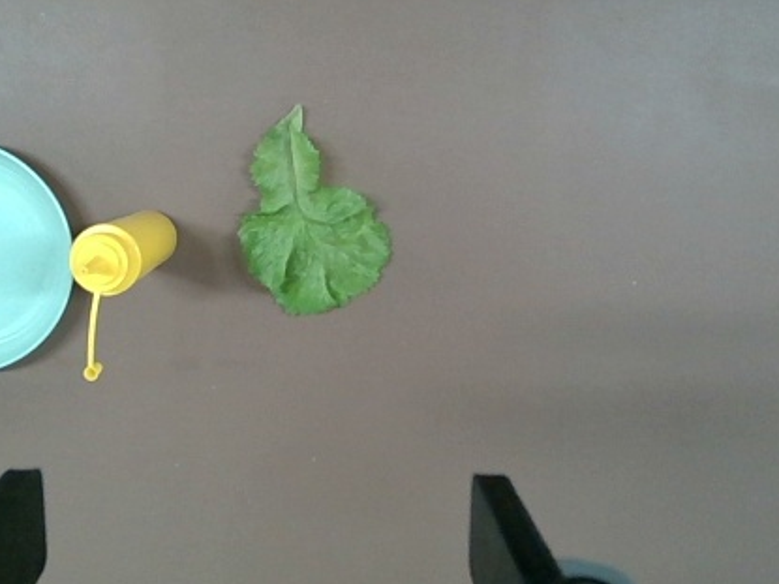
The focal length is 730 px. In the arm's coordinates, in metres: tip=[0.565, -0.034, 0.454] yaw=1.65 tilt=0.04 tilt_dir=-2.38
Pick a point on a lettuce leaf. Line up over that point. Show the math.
Lettuce leaf: at (314, 241)
Where the gripper would land: (308, 253)
Error right in the image ≈ 0.005 m
Error up in the image ≈ 0.011 m
Image right, in the arm's axes = (cos(yaw), sin(yaw)) = (cos(1.65), sin(1.65)) = (-0.079, 0.997)
Image up, in the arm's axes = (-sin(yaw), cos(yaw)) = (-0.997, -0.079)
Move = error right · image right + error up · image up = 0.005 · (-0.079, 0.997) + 0.011 · (-0.997, -0.079) = (-0.011, 0.004) m
Target = tip + move = (0.565, -0.034) + (-0.011, 0.004) = (0.554, -0.030) m
Length of the move = √((-0.011)² + 0.004²) = 0.012 m
Lined up before moving (within 0.02 m)? 0.012 < 0.02, so yes
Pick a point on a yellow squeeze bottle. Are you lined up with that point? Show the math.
Yellow squeeze bottle: at (113, 252)
Where the gripper would land: (308, 253)
Error right in the image ≈ -0.122 m
Error up in the image ≈ 0.019 m
Image right, in the arm's axes = (cos(yaw), sin(yaw)) = (cos(1.65), sin(1.65)) = (-0.079, 0.997)
Image up, in the arm's axes = (-sin(yaw), cos(yaw)) = (-0.997, -0.079)
Move = error right · image right + error up · image up = -0.122 · (-0.079, 0.997) + 0.019 · (-0.997, -0.079) = (-0.009, -0.123) m
Target = tip + move = (0.565, -0.034) + (-0.009, -0.123) = (0.556, -0.157) m
Length of the move = √((-0.009)² + (-0.123)²) = 0.123 m
Lined up (within 0.02 m)? 0.123 ≥ 0.02, so no
